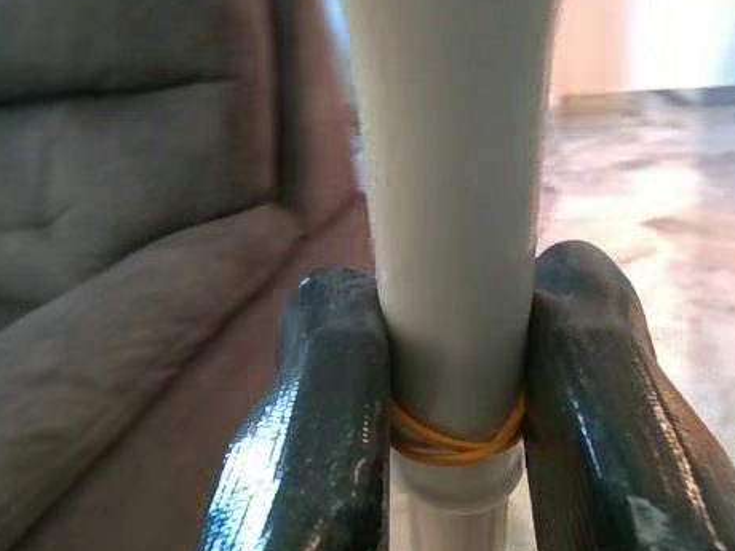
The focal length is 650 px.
### Give the depth of the broom handle seen at (448, 216) relative to the camera. [cm] Tell me briefly.
Looking through the camera, the broom handle seen at (448, 216) is about 7.0 cm away.

### Which is farther out, pixel (150, 123) or pixel (232, 470)? Tell me briefly.
Depth comparison of pixel (150, 123) and pixel (232, 470): the farther is pixel (150, 123).

### camera to pixel (262, 286) distance pls
[cm] Tell me briefly.
The range from the camera to pixel (262, 286) is 84.7 cm.

